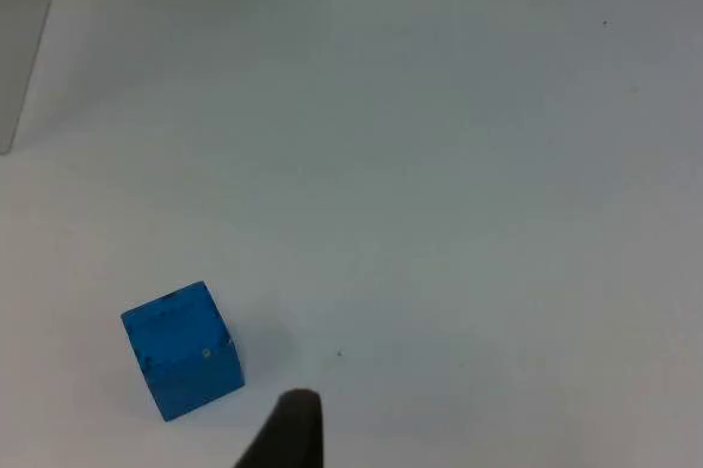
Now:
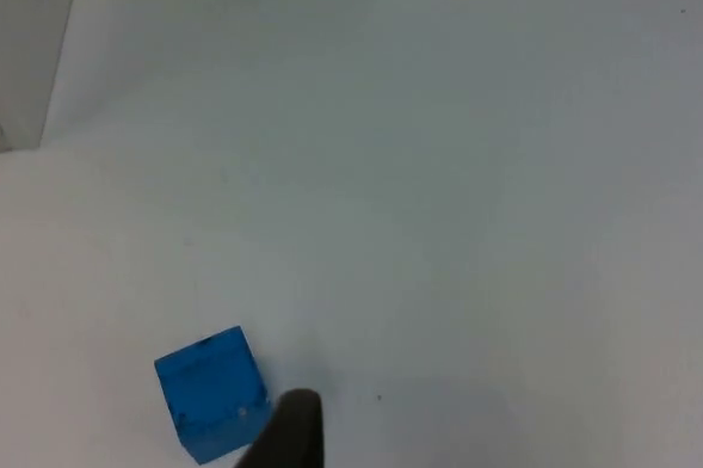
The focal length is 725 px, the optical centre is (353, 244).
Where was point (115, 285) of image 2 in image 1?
[82, 268]
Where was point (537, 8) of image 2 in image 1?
[475, 25]
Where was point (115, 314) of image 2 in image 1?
[82, 293]
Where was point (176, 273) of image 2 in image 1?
[142, 255]
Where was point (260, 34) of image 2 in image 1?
[221, 52]
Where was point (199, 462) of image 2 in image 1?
[168, 415]
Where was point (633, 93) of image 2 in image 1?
[564, 89]
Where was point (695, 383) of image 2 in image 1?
[635, 325]
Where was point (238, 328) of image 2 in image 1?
[201, 283]
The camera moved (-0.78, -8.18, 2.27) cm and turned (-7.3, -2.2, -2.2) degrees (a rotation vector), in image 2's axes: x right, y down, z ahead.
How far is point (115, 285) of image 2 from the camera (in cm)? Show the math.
In image 1: (82, 268)
Lens distortion: small
With the camera's turn undone = (82, 268) rotated by (7.3, 2.2, 2.2) degrees = (113, 166)
Parallax in y = 166 − 285 = -119 px
Pixels from centre = 166 − 244 = -78 px
Depth = (focal length × move down − pixels from centre × move ahead) / parallax = (725 × (-8.18) − (-78) × 2.27) / (-119) = (-5930.5 − (-177.06)) / (-119) = -5753.44 / (-119) = 48.3 cm
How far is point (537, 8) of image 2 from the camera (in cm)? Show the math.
In image 1: (475, 25)
Lens distortion: small
With the camera's turn undone = (475, 25) rotated by (7.3, 2.2, 2.2) degrees = (521, -77)
Parallax in y = -77 − 8 = -85 px
Pixels from centre = -77 − 244 = -321 px
Depth = (focal length × move down − pixels from centre × move ahead) / parallax = (725 × (-8.18) − (-321) × 2.27) / (-85) = (-5930.5 − (-728.67)) / (-85) = -5201.83 / (-85) = 61.2 cm
